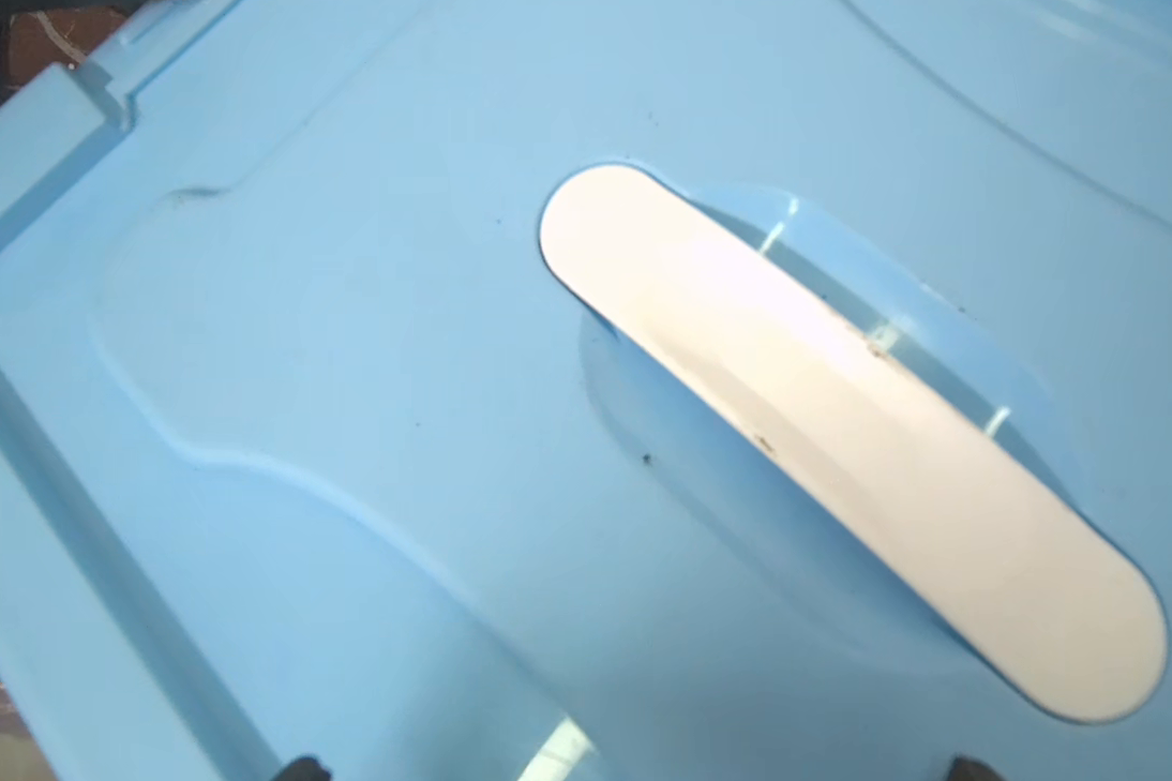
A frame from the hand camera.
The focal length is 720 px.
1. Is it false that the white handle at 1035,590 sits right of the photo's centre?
no
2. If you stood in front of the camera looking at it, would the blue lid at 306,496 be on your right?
yes
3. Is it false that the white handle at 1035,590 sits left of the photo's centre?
yes
